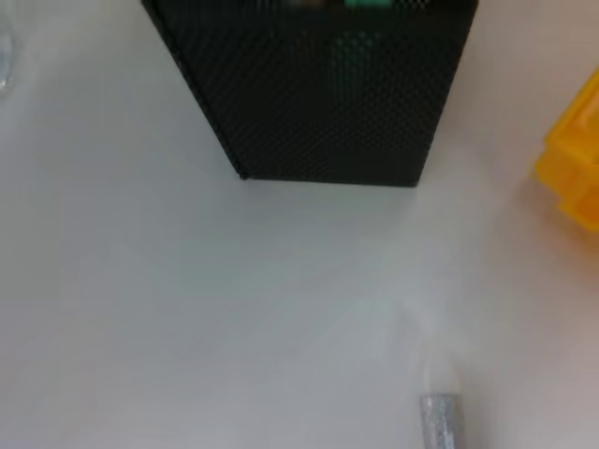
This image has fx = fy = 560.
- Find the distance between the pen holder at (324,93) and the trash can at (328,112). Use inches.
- 0.5 in
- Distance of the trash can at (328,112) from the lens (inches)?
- 6.5 in
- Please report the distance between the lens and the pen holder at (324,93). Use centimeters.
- 15.3 cm
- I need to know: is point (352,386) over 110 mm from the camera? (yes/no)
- yes
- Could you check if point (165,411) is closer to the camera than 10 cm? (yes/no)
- no
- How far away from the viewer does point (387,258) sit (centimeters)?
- 21.4 cm
